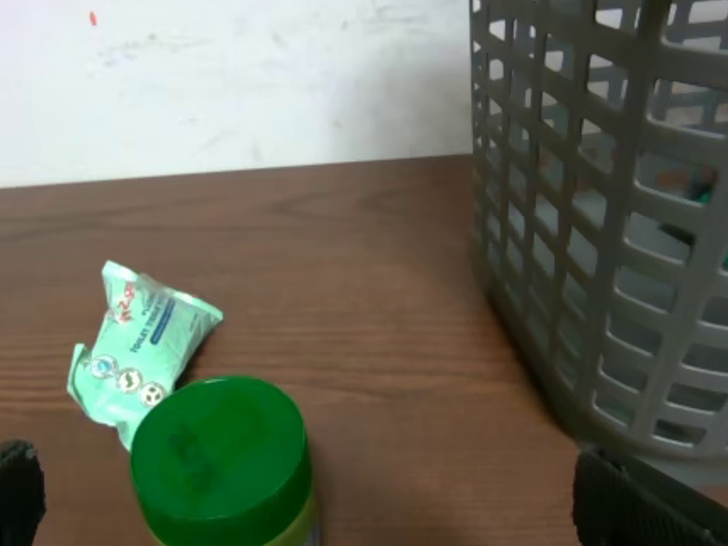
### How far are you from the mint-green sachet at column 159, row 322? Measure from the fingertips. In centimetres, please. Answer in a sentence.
The mint-green sachet at column 159, row 322 sits 25.8 centimetres from the gripper's fingertips.

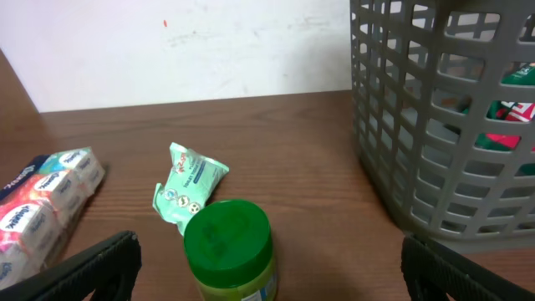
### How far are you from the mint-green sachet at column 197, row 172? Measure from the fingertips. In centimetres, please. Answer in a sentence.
The mint-green sachet at column 197, row 172 sits 25.8 centimetres from the gripper's fingertips.

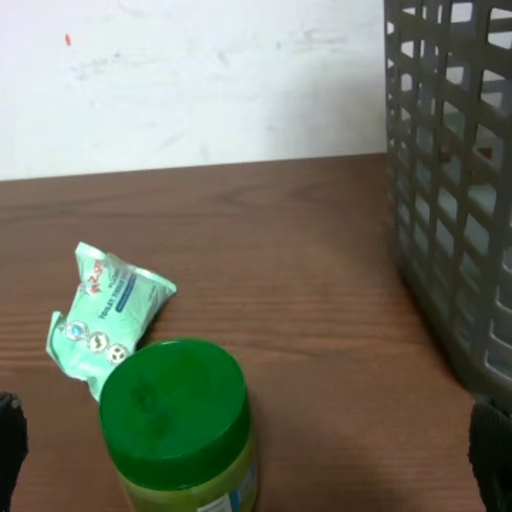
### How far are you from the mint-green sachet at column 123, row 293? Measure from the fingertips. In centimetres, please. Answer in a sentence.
The mint-green sachet at column 123, row 293 sits 25.8 centimetres from the gripper's fingertips.

